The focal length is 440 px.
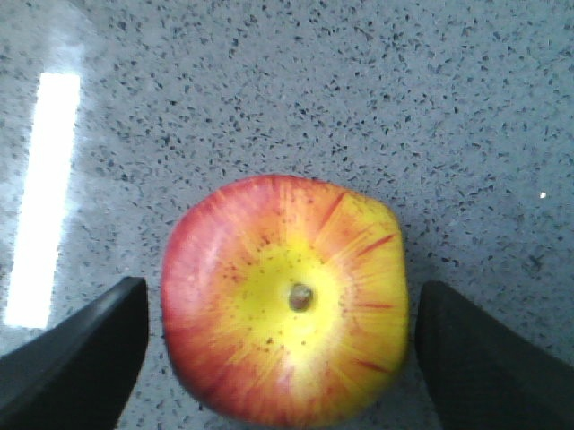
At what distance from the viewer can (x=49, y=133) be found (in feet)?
0.544

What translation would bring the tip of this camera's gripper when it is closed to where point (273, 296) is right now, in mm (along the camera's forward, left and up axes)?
(-19, 3, 8)

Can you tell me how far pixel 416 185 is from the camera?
16.8 cm

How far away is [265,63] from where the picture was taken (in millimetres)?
171

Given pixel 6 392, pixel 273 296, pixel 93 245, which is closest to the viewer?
pixel 6 392

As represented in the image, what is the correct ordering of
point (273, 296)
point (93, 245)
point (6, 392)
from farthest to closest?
point (93, 245)
point (273, 296)
point (6, 392)

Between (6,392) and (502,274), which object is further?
(502,274)

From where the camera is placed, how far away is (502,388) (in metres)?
0.081

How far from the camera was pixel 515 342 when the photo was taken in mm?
87

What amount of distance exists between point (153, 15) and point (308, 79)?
65 millimetres

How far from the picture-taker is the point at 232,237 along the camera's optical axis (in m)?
0.100

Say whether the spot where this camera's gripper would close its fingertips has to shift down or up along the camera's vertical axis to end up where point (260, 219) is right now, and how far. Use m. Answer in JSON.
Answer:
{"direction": "up", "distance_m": 0.026}

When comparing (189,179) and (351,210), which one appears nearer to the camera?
(351,210)

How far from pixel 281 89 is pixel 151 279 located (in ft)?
0.284

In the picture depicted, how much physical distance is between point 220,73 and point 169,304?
0.100m

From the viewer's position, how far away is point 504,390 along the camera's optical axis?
8.0 centimetres

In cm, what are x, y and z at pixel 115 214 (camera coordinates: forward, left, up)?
(16.3, 6.3, -0.5)

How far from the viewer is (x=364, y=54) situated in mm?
173

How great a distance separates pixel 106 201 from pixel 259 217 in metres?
0.087

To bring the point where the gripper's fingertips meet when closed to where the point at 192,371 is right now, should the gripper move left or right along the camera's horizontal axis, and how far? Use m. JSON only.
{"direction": "left", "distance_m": 0.021}

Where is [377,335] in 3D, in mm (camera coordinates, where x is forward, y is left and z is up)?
(97, -20, -29)

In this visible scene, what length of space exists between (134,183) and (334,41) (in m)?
0.094

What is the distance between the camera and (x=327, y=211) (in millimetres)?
101

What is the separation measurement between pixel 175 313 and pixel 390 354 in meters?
0.049

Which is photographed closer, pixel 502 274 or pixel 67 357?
pixel 67 357

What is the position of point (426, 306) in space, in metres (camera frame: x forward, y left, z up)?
(0.115, -0.037, -0.027)

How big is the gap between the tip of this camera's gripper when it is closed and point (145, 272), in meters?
0.066
